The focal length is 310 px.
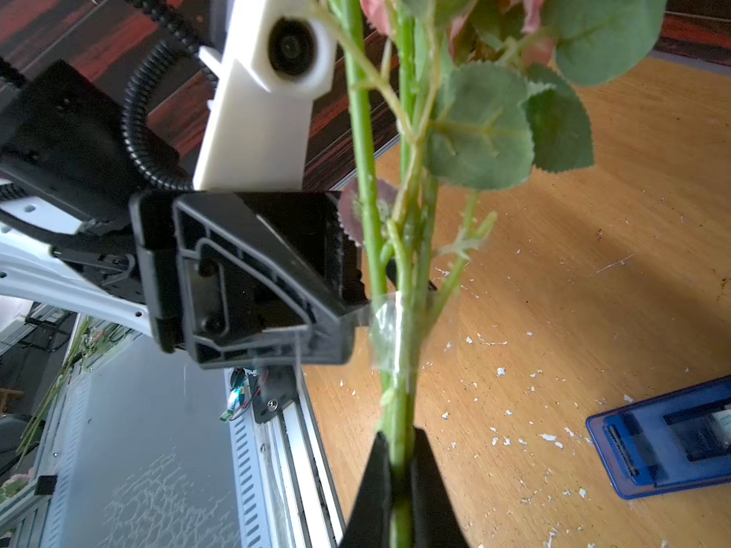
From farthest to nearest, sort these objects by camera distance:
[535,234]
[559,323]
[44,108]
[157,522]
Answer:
[157,522] > [535,234] > [559,323] > [44,108]

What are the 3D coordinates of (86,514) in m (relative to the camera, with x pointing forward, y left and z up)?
(0.539, 0.446, -0.361)

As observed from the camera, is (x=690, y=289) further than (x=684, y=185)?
No

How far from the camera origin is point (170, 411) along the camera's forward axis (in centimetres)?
56.0

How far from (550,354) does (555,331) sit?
2.6 centimetres

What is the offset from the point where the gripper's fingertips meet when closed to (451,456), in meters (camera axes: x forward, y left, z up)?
(0.227, -0.084, -0.132)

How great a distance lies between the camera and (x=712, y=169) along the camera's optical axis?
32.2 cm

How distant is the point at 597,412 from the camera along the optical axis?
0.28 m

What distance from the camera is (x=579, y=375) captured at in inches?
11.68

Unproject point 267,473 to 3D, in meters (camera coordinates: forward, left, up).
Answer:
(0.416, 0.126, -0.244)

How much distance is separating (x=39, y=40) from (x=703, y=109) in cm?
88.3

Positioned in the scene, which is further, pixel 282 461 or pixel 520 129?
pixel 282 461

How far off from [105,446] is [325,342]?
2.351ft

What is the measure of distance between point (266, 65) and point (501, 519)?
1.203ft

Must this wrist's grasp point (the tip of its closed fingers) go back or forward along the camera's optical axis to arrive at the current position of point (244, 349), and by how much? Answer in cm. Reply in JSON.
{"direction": "forward", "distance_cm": 3.7}

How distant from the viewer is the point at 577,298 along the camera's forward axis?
330 millimetres

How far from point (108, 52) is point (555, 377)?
2.344 feet

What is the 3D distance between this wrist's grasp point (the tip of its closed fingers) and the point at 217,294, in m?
0.09

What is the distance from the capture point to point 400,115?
0.08 m

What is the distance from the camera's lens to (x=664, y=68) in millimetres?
416

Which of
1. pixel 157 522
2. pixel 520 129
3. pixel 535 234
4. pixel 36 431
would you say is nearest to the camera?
pixel 520 129

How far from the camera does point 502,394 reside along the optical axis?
12.75 inches

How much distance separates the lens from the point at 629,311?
30.0cm

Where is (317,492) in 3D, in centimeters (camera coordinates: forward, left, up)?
(37.5, 5.6, -24.4)

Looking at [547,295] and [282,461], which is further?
[282,461]

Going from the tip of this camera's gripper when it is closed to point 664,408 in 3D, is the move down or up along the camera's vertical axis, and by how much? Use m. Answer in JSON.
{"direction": "down", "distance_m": 0.045}

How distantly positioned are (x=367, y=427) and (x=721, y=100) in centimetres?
60.1
